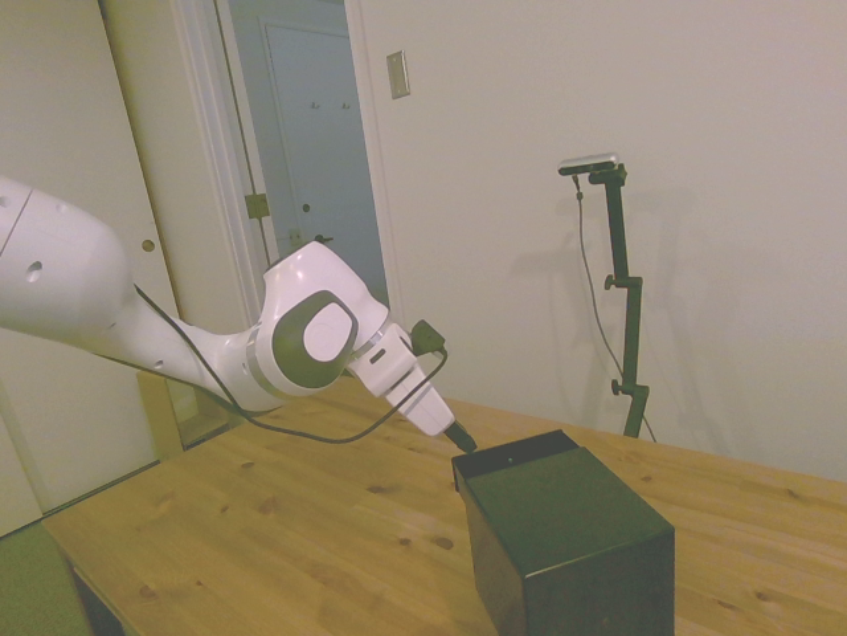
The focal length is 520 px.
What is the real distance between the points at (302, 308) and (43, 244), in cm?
21.9
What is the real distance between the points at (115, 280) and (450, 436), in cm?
41.7
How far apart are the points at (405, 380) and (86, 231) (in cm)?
32.6
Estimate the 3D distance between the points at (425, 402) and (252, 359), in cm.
18.8
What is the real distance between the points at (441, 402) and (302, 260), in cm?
21.6
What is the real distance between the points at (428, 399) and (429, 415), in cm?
1.8
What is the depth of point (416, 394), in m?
0.568
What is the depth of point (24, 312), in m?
0.376
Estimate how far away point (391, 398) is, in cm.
57.1
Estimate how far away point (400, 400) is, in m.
0.568
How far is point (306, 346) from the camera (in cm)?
50.6
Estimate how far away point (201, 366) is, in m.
0.556
